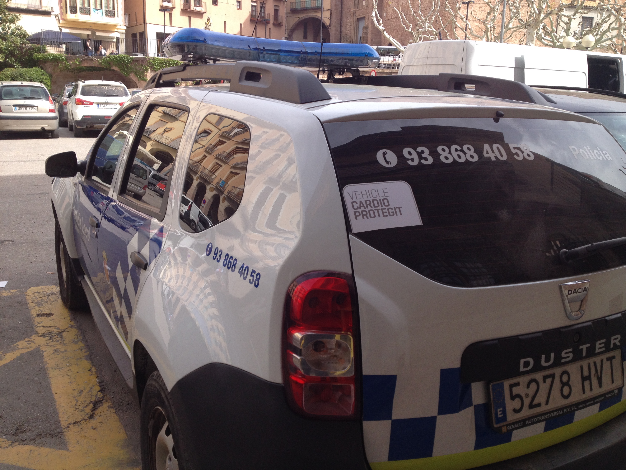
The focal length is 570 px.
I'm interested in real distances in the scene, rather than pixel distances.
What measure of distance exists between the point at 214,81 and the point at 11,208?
503 cm

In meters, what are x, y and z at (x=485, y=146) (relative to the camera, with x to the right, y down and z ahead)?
(0.53, -0.27, 1.76)

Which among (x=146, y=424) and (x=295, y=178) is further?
(x=146, y=424)

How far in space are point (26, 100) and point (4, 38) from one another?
24.7 m

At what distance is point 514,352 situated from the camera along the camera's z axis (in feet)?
5.19

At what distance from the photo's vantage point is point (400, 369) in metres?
1.47

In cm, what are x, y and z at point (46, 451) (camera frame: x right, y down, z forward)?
(-126, 102, 269)

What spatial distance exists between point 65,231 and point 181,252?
2.22 m

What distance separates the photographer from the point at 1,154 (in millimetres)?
13352

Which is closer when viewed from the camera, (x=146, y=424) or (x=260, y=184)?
(x=260, y=184)

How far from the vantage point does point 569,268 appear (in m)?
1.69

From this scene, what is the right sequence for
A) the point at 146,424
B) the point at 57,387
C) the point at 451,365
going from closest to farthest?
the point at 451,365, the point at 146,424, the point at 57,387

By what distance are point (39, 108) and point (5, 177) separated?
7.10 m

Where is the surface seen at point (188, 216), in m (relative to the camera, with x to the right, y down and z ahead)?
(-0.43, -0.06, 1.97)

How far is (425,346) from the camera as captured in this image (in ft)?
4.88

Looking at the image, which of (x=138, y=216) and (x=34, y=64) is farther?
(x=34, y=64)

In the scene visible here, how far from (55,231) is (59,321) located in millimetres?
885

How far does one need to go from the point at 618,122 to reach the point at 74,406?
454cm

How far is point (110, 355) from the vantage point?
121 inches

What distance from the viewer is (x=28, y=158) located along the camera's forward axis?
1266 centimetres

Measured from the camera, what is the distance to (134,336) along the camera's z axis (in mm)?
2125

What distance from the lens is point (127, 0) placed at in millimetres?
57031

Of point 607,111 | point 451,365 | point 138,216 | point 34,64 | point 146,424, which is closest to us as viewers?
point 451,365
